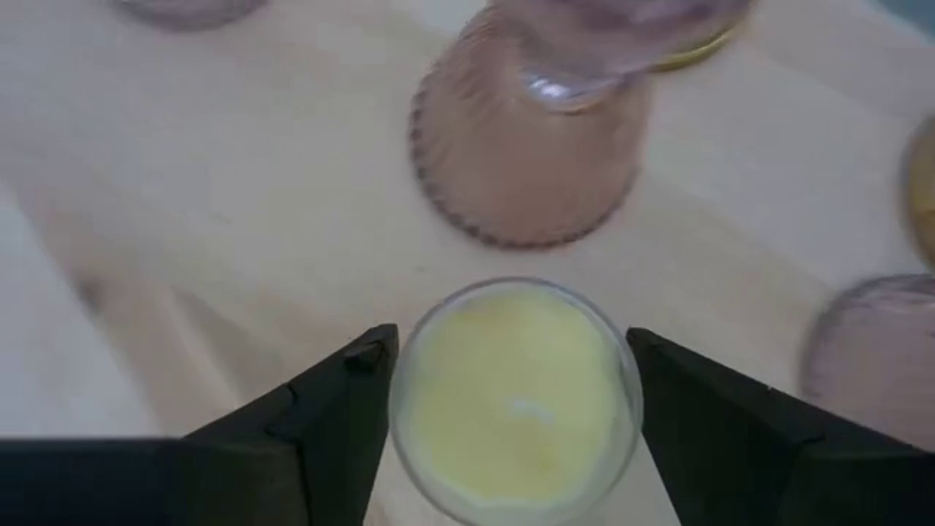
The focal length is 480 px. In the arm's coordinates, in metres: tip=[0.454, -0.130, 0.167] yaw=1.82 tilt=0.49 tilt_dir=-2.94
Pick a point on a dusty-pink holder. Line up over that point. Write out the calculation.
Dusty-pink holder: at (529, 139)
Going straight down, the gripper lands at: (502, 340)
Offset right in the picture ≈ 0.008 m
Offset up in the picture ≈ 0.059 m
Picture right, in the arm's axes = (cos(yaw), sin(yaw)) = (cos(1.82), sin(1.82)) = (-0.247, 0.969)
Picture up, in the arm's axes = (-sin(yaw), cos(yaw)) = (-0.969, -0.247)
Move = offset right × picture right + offset up × picture up = 0.008 × (-0.247, 0.969) + 0.059 × (-0.969, -0.247) = (-0.059, -0.007) m
Target = tip + move = (0.454, -0.130) + (-0.059, -0.007) = (0.395, -0.137) m
Length of the move = √((-0.059)² + (-0.007)²) = 0.059 m
Already lined up (within 0.02 m)? 0.059 ≥ 0.02, so no
